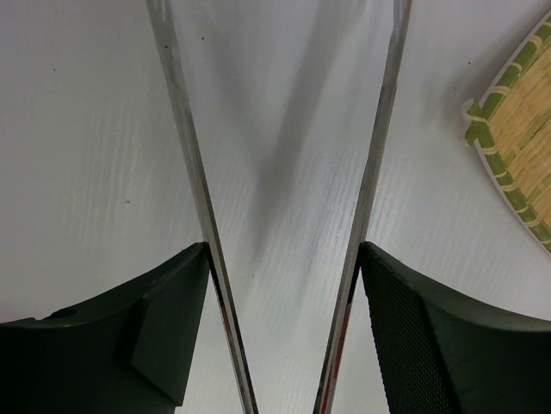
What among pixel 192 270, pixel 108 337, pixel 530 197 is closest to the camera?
pixel 108 337

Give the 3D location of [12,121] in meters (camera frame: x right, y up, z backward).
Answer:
(-0.140, 0.045, -0.174)

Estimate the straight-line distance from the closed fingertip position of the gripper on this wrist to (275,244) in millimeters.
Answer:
58

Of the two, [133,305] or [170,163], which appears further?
[170,163]

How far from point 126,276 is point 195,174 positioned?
76mm

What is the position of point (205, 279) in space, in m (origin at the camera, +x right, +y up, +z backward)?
(-0.033, -0.032, -0.147)

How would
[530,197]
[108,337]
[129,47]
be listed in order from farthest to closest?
[530,197], [129,47], [108,337]

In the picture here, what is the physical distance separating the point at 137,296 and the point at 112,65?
13.7cm

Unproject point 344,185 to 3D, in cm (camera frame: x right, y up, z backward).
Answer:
(3.9, 1.3, -20.2)

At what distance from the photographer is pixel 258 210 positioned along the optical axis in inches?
7.90

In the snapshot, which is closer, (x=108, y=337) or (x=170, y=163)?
(x=108, y=337)

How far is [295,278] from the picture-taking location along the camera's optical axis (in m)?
0.215

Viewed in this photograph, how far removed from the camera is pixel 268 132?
7.45 inches

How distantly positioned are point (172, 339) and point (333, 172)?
130 mm

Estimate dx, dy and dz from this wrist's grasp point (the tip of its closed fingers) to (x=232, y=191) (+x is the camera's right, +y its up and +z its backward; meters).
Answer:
(-0.028, 0.028, -0.047)

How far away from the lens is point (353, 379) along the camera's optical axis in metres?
0.241

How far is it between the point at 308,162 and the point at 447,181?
8.9 centimetres

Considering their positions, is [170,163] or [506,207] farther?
[506,207]

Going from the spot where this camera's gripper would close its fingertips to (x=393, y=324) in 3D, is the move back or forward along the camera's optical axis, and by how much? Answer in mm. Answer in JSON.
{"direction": "back", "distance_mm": 43}

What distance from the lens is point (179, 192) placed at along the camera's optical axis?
0.193 metres

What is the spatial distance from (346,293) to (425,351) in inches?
5.60

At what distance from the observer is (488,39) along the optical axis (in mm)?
188

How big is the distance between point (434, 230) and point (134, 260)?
188 millimetres

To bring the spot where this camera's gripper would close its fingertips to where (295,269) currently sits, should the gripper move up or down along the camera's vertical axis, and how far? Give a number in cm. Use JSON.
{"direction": "down", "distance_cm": 2.0}

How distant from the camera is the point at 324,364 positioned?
0.235 meters

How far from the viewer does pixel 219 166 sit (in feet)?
0.628

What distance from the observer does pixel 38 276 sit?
7.78 inches
